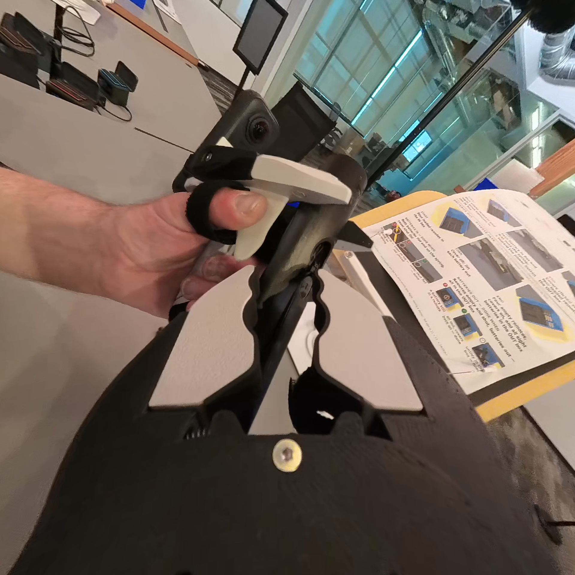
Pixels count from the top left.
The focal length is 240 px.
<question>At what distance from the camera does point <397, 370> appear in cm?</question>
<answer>7.2 cm</answer>
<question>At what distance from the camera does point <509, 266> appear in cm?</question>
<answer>36.1 cm</answer>
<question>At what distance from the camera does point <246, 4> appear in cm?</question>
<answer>364.3 cm</answer>
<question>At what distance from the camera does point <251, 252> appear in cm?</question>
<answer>14.2 cm</answer>
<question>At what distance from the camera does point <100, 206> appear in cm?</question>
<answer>16.6 cm</answer>
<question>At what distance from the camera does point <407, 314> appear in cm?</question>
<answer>34.4 cm</answer>
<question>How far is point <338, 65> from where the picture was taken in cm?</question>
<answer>466.5 cm</answer>
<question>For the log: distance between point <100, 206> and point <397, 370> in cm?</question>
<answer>20.3 cm</answer>
